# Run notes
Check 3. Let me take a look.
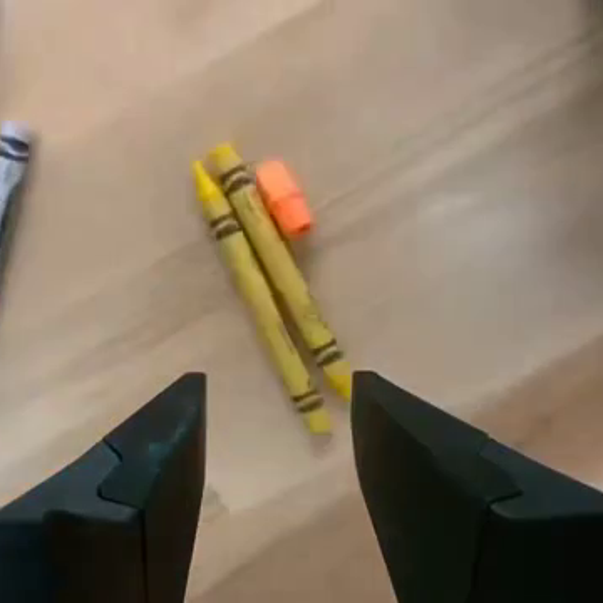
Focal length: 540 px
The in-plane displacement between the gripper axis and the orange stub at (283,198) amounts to 0.6 cm to the right and 2.9 cm up.
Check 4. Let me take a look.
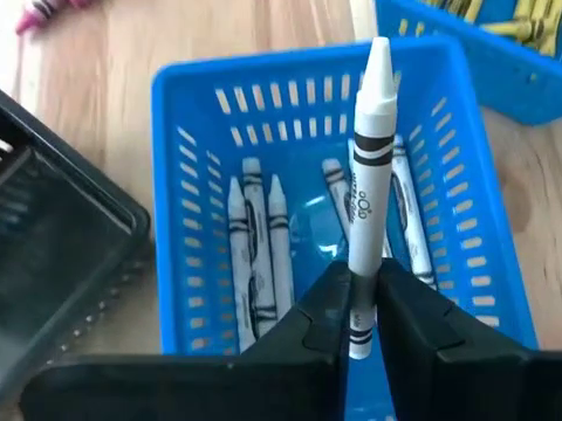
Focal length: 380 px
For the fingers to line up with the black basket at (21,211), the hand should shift 15.6 cm to the left.
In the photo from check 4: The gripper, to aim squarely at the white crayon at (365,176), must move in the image up.
